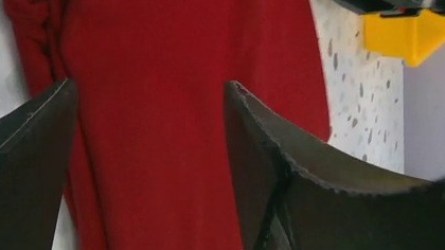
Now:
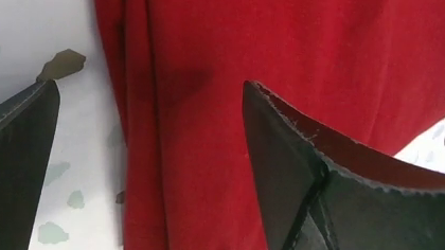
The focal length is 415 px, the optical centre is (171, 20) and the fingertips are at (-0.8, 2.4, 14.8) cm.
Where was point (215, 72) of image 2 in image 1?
[138, 150]
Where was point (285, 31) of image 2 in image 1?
[184, 109]
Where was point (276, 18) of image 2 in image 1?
[176, 101]
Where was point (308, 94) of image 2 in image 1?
[212, 152]
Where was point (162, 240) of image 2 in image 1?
out of view
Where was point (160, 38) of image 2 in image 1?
[91, 136]
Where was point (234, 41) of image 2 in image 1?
[147, 123]
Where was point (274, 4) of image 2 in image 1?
[173, 91]
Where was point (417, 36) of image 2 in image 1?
[289, 88]
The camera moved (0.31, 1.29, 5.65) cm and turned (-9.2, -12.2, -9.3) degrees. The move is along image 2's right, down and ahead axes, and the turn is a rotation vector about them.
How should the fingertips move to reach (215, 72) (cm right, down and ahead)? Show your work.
Same point in image 1: (138, 150)
Lens distortion: small
With the camera's turn undone = (138, 150) rotated by (9.2, 12.2, 9.3) degrees = (211, 80)
Shift in y = 80 - 72 = 8 px, too small to triangulate
Depth ≈ 16.6 cm
Right of the camera = (x - centre x) · depth / focal length = (215 - 171) · 16.6 / 415 = 1.8 cm
Down from the camera = (y - centre y) · depth / focal length = (72 - 20) · 16.6 / 415 = 2.1 cm
Offset = (right, down, depth) - fingertips = (1.8, 2.1, 16.6) - (-0.8, 2.4, 14.8) = (2.6, -0.3, 1.8) cm
Between the fingers? maybe
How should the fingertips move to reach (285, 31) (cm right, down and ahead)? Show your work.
Same point in image 1: (184, 109)
Lens distortion: small, but the shift is too small to rely on once the turn is undone
Depth ≈ 18.5 cm
Right of the camera = (x - centre x) · depth / focal length = (285 - 171) · 18.5 / 415 = 5.1 cm
Down from the camera = (y - centre y) · depth / focal length = (31 - 20) · 18.5 / 415 = 0.5 cm
Offset = (right, down, depth) - fingertips = (5.1, 0.5, 18.5) - (-0.8, 2.4, 14.8) = (5.9, -1.9, 3.7) cm
Between the fingers? no
